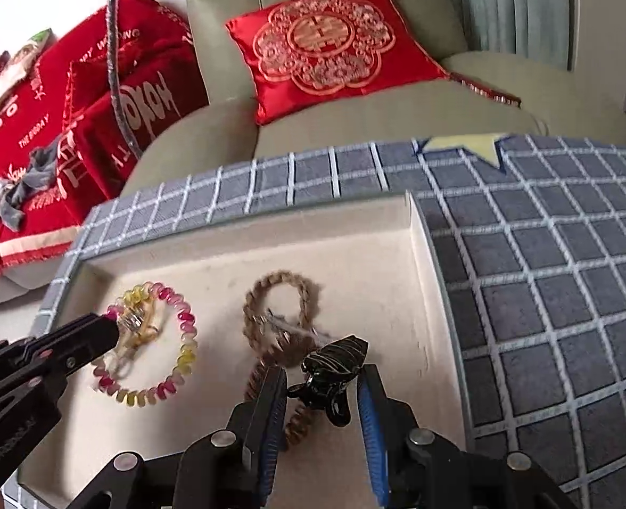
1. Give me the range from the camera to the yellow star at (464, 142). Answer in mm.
275
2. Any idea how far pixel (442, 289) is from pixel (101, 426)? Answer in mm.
235
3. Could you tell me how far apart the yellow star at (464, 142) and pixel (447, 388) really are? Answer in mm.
235
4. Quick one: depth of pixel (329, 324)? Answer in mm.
184
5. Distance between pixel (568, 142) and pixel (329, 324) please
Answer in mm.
304
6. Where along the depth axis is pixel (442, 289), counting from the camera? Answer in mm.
148
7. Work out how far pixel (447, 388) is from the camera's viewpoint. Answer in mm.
134
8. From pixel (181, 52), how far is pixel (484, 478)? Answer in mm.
1363
